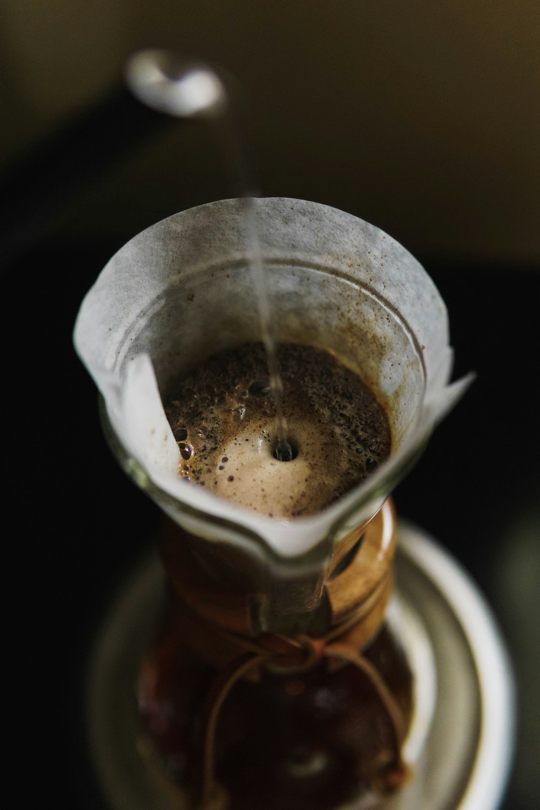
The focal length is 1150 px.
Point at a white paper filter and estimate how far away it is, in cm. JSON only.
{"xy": [220, 312], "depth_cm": 45.1}
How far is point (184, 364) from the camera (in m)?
0.458
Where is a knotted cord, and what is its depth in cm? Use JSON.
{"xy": [283, 659], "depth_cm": 44.8}
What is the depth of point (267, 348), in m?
0.463
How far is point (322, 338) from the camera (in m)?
0.459
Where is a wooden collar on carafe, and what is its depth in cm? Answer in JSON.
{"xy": [231, 600], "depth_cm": 44.0}
